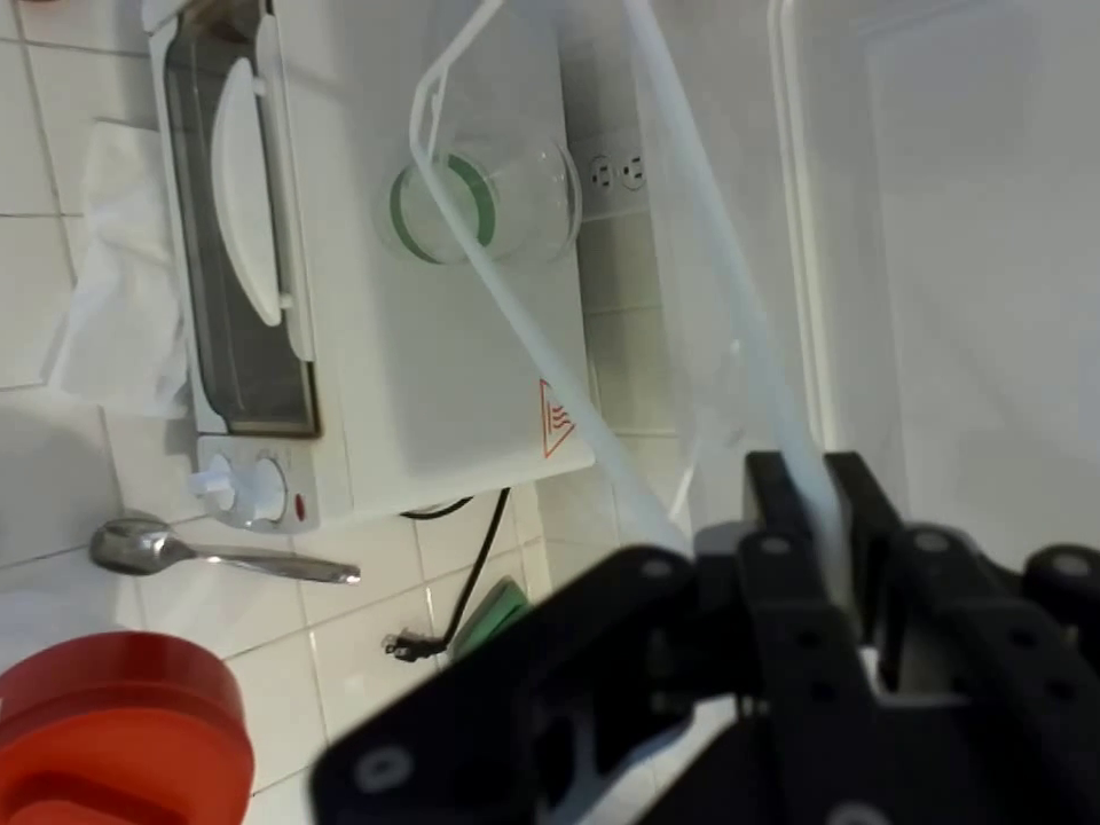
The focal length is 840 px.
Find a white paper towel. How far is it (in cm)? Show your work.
Pixel: (119, 364)
Edge pixels: (112, 411), (161, 152)
Size in the image = √((161 - 112)² + (411 - 152)²) = 264 px
Real size ≈ 18.5 cm
Depth = focal length × real size / size in the image = 840 × 18.5 / 264 = 58.9 cm
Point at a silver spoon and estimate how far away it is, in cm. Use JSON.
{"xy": [139, 548], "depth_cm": 57.3}
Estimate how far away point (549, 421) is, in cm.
61.0
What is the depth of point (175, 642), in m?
0.41
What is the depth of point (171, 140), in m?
0.57
